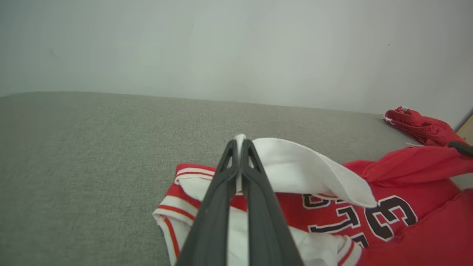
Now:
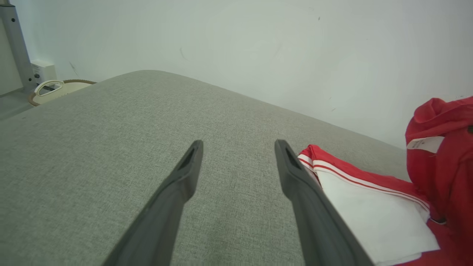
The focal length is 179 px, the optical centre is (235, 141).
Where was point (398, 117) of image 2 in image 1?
[335, 79]
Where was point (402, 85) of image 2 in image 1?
[333, 44]
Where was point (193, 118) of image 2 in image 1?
[58, 183]
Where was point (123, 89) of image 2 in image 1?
out of view
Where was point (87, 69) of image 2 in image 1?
out of view
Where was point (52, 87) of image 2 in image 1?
out of view
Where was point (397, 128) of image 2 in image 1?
[335, 89]
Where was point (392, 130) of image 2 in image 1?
[332, 93]
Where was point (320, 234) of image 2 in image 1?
on the gripper
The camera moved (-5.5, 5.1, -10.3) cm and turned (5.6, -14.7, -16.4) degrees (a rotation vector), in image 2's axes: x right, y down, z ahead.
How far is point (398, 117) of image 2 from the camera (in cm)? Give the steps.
Same point in image 1: (335, 79)
Lens distortion: too large to triangulate
Depth ≈ 60.2 cm
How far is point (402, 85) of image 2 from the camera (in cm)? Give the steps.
Same point in image 1: (333, 44)
Lens distortion: too large to triangulate
Depth ≈ 55.0 cm
